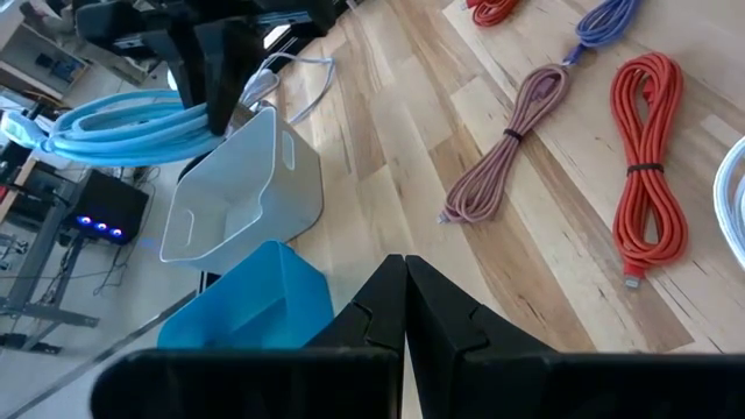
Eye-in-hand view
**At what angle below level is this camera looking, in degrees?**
42

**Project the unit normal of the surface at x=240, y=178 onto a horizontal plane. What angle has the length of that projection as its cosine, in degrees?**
10

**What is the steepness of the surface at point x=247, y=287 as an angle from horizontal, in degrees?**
85

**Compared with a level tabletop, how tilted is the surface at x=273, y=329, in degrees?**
4

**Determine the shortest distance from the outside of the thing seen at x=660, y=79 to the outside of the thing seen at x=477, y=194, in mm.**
36

